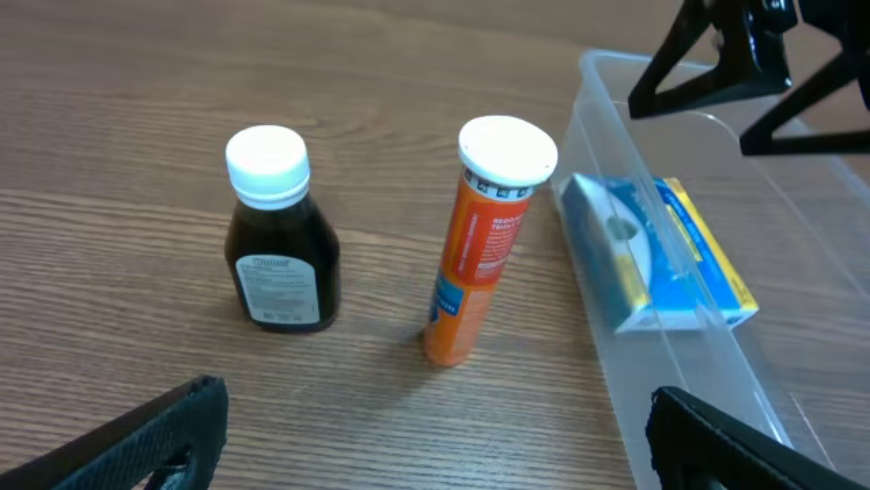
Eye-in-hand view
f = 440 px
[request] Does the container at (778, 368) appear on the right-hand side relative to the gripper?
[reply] yes
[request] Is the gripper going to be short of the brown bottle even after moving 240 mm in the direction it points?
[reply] no
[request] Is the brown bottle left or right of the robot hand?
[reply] Should be left.
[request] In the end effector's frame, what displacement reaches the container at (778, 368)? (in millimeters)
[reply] Move 210 mm right, 112 mm down and 137 mm forward.
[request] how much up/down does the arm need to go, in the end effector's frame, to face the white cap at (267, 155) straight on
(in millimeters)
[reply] Move 30 mm up.
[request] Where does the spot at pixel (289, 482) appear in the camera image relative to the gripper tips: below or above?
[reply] The spot at pixel (289, 482) appears below the gripper tips in the camera image.
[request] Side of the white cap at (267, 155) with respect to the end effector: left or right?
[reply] For the white cap at (267, 155), it's left.
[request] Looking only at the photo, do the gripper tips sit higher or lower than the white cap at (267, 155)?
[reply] The gripper tips are lower in the photo.
